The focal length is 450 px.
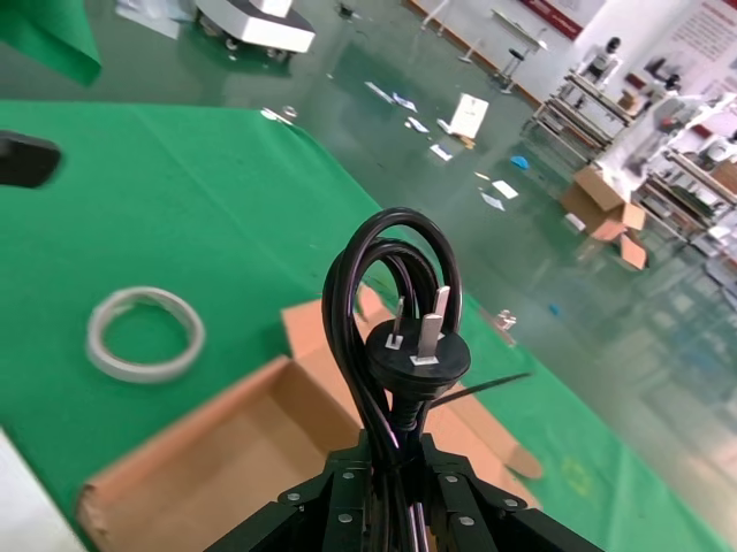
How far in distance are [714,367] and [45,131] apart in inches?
176.10

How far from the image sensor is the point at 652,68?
579.7cm

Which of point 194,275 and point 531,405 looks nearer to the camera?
point 194,275

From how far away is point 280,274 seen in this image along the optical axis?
1.762 feet

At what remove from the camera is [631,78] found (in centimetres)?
594.8

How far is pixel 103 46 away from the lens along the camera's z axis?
2027 mm

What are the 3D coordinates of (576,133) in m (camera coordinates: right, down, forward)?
(2.702, -1.912, 5.900)

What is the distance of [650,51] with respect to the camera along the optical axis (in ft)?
18.798

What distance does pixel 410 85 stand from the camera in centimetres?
434.8

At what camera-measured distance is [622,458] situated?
2.109ft

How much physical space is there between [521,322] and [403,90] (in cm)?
264.6

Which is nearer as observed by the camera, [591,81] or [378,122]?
[378,122]

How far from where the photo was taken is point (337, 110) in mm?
3012

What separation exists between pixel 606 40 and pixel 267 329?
277.34 inches

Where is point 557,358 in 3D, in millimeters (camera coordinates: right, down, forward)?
(982, 417, 2363)

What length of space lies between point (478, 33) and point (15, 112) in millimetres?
7060

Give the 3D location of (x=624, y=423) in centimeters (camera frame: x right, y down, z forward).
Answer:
(130.9, 74.9, 230.6)

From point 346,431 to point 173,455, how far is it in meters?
0.139

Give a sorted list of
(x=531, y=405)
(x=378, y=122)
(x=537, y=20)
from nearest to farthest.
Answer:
(x=531, y=405)
(x=378, y=122)
(x=537, y=20)

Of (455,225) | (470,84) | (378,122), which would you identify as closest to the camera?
(455,225)

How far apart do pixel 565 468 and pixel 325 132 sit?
246.7 centimetres

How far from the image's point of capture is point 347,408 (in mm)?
394

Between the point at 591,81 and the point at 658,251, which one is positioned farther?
the point at 591,81
